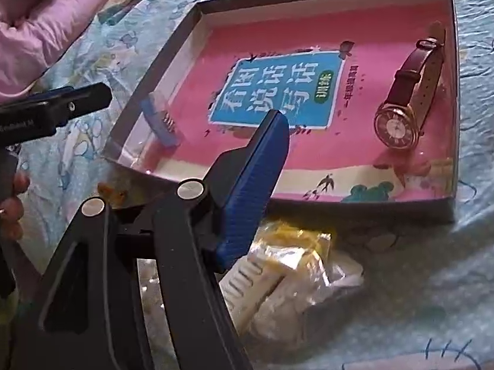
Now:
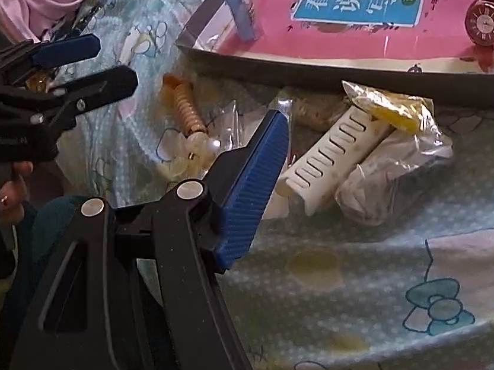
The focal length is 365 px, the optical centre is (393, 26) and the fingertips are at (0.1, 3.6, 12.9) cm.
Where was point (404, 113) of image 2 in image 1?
[287, 264]
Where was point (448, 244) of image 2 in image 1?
out of view
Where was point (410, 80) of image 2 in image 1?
[312, 207]
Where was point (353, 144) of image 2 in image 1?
[261, 275]
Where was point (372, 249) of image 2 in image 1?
out of view
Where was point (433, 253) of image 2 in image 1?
out of view
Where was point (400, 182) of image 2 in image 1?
[309, 314]
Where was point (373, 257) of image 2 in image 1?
out of view
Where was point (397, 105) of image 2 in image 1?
[289, 249]
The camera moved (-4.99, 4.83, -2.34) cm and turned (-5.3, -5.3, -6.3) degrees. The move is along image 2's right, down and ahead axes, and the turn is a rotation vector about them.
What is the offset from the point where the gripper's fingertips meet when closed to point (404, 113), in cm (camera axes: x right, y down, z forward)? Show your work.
Same point in image 1: (287, 264)
Lens distortion: too large to triangulate
Estimated depth ≈ 17.3 cm
Right of the camera = (x - centre x) · depth / focal length = (404 - 393) · 17.3 / 365 = 0.5 cm
Down from the camera = (y - centre y) · depth / focal length = (113 - 26) · 17.3 / 365 = 4.1 cm
From the fingertips = (right, down, depth) - fingertips = (0.5, 4.1, 17.3) - (0.1, 3.6, 12.9) = (0.4, 0.5, 4.4) cm
Between the fingers? no
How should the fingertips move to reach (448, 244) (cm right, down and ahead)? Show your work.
Same point in image 1: out of view, so can't triangulate
Estimated depth ≈ 16.4 cm
Right of the camera ≈ 2.9 cm
Down from the camera ≈ 11.4 cm
From the fingertips = (right, down, depth) - fingertips = (2.9, 11.4, 16.4) - (0.1, 3.6, 12.9) = (2.8, 7.8, 3.5) cm
Between the fingers? no
